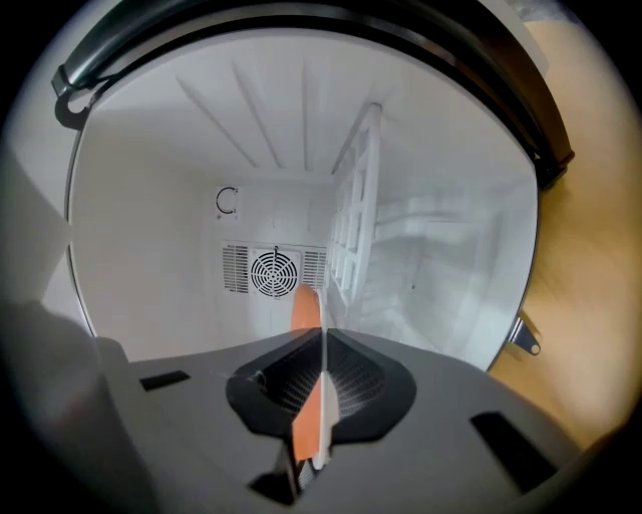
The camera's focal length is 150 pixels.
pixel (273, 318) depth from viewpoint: 26.3 centimetres
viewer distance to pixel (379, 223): 25.2 centimetres
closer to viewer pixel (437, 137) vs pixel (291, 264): pixel (437, 137)
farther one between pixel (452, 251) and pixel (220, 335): pixel (220, 335)
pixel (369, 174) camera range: 8.2 centimetres
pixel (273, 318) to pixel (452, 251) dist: 31.4 centimetres
